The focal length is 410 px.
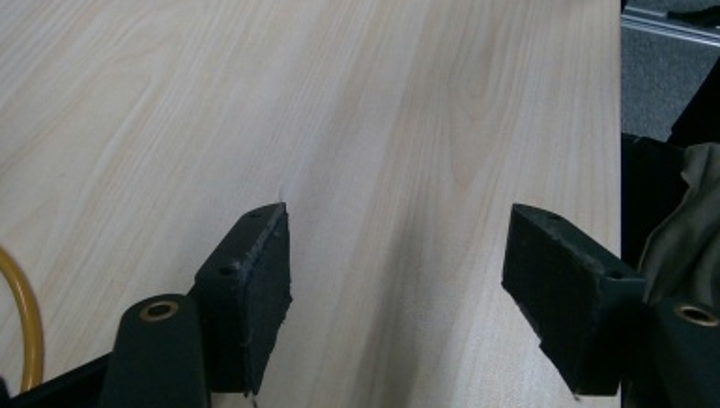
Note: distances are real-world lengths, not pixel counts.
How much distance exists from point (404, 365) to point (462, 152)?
0.10m

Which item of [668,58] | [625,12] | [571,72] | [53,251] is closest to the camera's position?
[53,251]

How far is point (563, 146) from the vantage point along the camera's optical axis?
0.19 metres

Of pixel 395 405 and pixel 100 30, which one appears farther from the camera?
pixel 100 30

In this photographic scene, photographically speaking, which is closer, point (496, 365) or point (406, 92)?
point (496, 365)

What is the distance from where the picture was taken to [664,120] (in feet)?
3.42

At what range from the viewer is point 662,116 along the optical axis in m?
1.05

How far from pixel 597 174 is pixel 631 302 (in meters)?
0.13

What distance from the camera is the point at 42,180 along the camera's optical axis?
0.18 meters

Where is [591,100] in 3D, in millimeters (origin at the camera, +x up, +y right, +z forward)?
(52, 117, 202)

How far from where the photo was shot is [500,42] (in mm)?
220

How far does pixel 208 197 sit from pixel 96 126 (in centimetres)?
7.0

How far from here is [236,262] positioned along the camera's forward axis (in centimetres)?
7.5

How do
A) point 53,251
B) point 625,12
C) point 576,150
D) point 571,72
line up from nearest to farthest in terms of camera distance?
point 53,251 → point 576,150 → point 571,72 → point 625,12

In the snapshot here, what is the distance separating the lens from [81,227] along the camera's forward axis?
0.17 m

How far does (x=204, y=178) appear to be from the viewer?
0.18 meters

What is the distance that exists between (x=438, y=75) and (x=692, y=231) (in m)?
0.20

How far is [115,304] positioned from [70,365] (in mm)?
25

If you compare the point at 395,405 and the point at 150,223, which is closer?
the point at 395,405

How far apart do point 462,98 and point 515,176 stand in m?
0.05

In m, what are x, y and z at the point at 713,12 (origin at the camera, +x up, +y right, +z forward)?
(0.559, 1.030, 1.175)

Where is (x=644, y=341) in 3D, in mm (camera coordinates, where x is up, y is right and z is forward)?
(-23, 47, 66)

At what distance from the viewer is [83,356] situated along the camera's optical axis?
14.6cm
